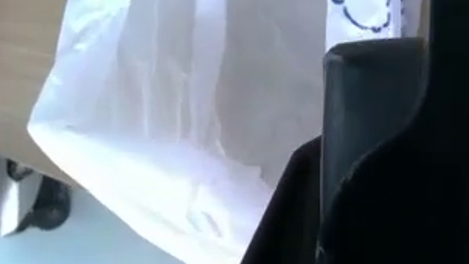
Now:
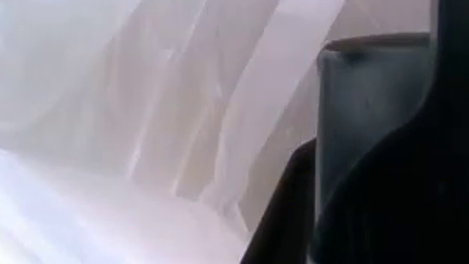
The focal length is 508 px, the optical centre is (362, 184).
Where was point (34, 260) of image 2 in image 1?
[98, 173]
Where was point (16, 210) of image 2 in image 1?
[86, 153]
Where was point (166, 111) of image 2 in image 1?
[156, 93]
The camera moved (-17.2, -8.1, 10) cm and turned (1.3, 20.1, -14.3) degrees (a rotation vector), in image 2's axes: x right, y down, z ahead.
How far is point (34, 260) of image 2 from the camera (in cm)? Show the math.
Match in image 1: (98, 173)
Lens distortion: small
With the camera's turn undone = (98, 173) rotated by (-1.3, -20.1, 14.3) degrees = (-176, 71)
Shift in x = -176 − 34 = -210 px
Pixels from centre = -176 − 362 = -538 px
Depth = (focal length × move right − pixels from centre × move ahead) ÷ shift = (508 × (-17.2) − (-538) × 10) ÷ (-210) = (-8737.6 − (-5380)) ÷ (-210) = -3357.6 ÷ (-210) = 16.0 cm
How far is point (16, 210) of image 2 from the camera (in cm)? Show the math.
Match in image 1: (86, 153)
Lens distortion: small
With the camera's turn undone = (86, 153) rotated by (-1.3, -20.1, 14.3) degrees = (-188, 41)
Shift in x = -188 − 16 = -204 px
Pixels from centre = -188 − 362 = -550 px
Depth = (focal length × move right − pixels from centre × move ahead) ÷ shift = (508 × (-17.2) − (-550) × 10) ÷ (-204) = (-8737.6 − (-5500)) ÷ (-204) = -3237.6 ÷ (-204) = 15.9 cm
